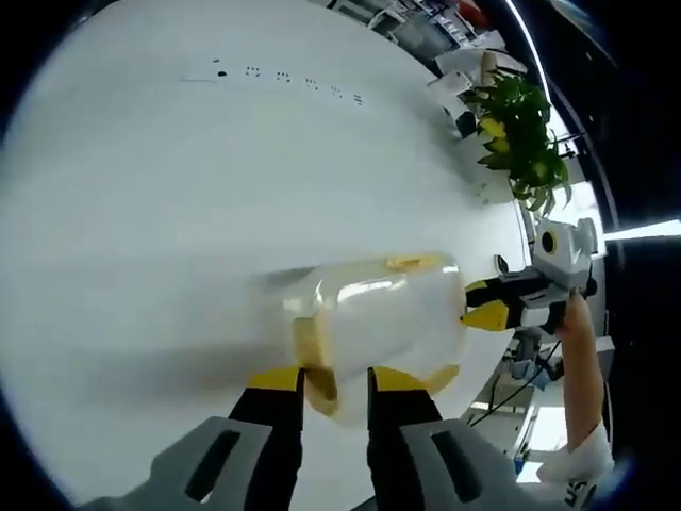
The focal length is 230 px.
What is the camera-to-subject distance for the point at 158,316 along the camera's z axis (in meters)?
0.121

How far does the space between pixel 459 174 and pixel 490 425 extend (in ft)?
8.447

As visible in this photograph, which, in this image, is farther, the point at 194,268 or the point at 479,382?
the point at 479,382

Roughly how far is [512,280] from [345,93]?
0.348 metres

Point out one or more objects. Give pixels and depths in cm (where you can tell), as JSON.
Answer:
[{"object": "white table", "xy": [160, 213], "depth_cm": 13.1}, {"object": "green potted plant", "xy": [518, 133]}, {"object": "clear plastic food container", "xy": [378, 317]}]

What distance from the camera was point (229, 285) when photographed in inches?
6.21

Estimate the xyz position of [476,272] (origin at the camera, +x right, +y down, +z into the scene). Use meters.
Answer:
(0.300, 0.017, 0.418)

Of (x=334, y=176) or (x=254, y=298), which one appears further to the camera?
(x=334, y=176)

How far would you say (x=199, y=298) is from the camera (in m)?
0.142

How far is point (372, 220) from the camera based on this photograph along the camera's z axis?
0.833ft

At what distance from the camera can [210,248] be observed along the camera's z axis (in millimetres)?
153

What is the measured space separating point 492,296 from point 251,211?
0.265m

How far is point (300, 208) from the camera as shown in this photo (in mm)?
203

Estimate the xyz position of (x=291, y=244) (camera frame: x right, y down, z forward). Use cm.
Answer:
(-3.9, -1.7, 19.2)

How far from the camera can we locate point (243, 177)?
175mm

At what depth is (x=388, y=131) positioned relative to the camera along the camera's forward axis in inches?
12.36

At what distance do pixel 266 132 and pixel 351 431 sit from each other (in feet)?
1.067

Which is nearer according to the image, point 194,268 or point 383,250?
point 194,268
